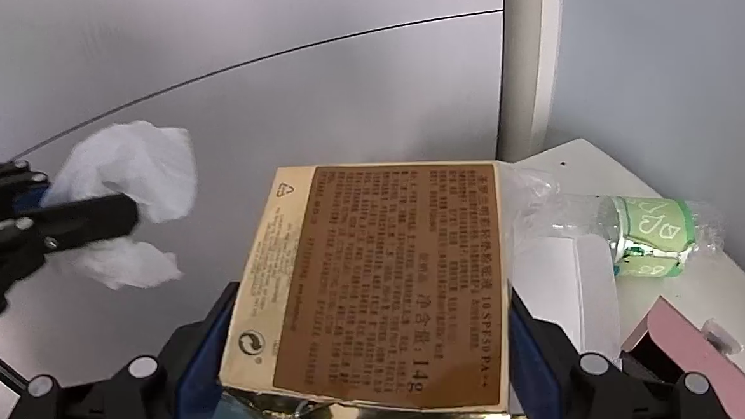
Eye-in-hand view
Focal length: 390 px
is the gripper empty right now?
No, it's holding a box between its jaws.
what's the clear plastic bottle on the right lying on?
It's lying on a white surface in the corner.
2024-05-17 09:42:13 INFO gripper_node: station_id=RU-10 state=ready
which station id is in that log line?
RU-10
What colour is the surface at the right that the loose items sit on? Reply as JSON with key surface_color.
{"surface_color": "white"}
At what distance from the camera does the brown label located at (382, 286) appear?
It's roughly 10.4 cm from the lens.
